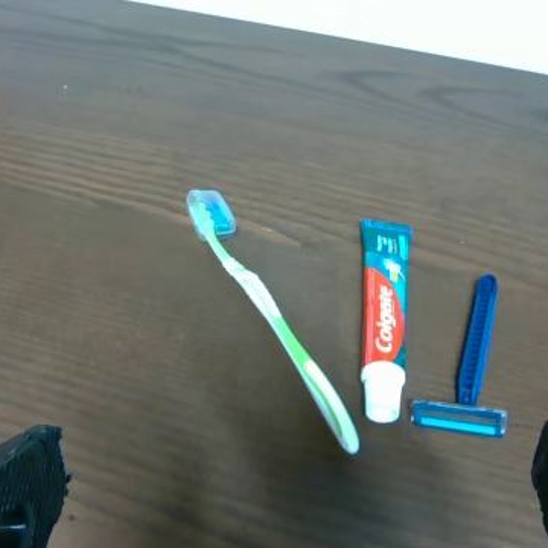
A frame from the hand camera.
(1) Cutting the print down the middle and keeping only the left piece, would you still have most of the toothpaste tube?
Solution: no
(2) Where should a text box go to avoid covering the toothpaste tube, left or right?
Solution: left
